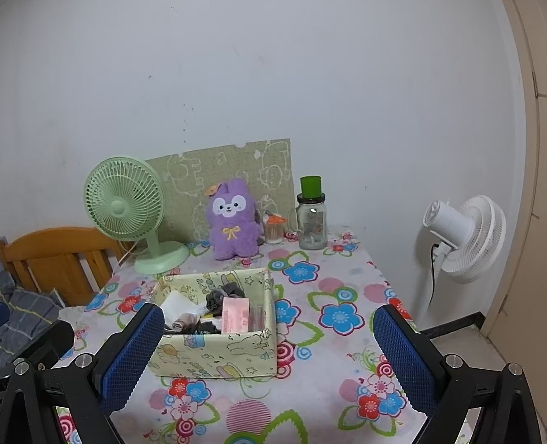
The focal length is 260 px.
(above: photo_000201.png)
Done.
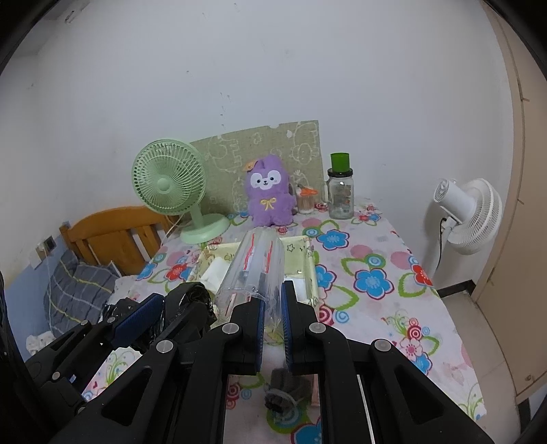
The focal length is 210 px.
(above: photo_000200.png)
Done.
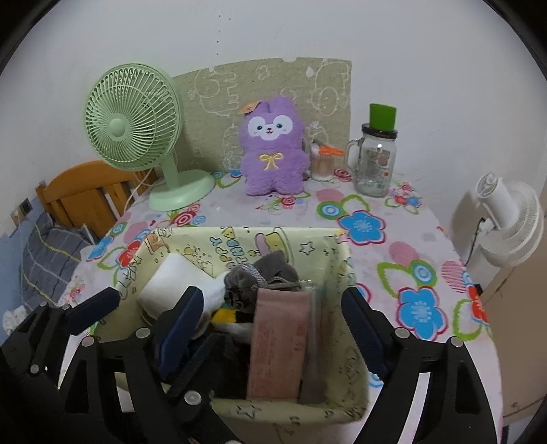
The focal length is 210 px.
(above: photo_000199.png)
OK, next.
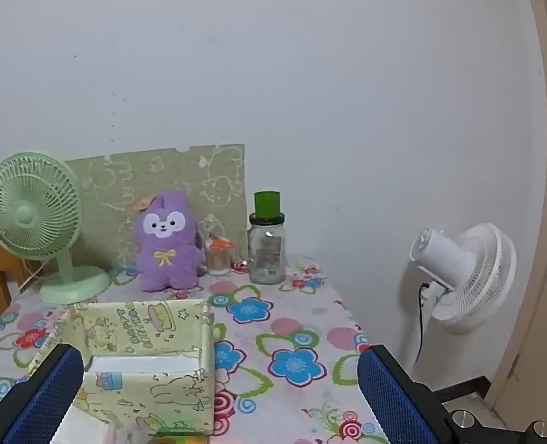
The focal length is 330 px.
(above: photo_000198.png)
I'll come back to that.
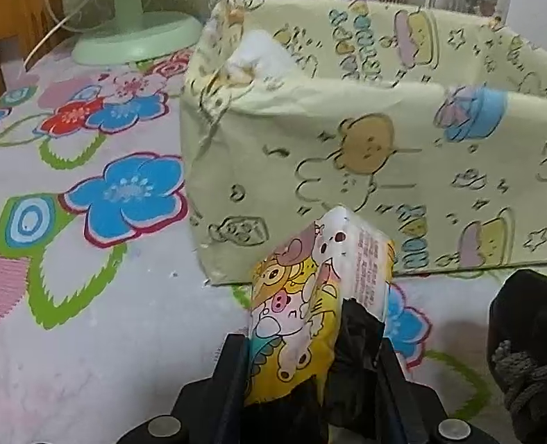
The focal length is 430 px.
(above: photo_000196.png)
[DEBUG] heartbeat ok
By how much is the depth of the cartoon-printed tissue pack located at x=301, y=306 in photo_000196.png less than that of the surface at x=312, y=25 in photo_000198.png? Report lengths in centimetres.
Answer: 58.8 cm
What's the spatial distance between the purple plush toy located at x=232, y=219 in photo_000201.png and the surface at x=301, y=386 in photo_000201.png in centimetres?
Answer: 45.0 cm
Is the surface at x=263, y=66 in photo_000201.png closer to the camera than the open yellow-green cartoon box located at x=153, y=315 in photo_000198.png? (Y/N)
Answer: N
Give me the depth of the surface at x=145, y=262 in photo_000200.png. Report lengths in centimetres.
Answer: 91.2 cm
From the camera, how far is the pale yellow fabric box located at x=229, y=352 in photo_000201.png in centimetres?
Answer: 28.8 cm
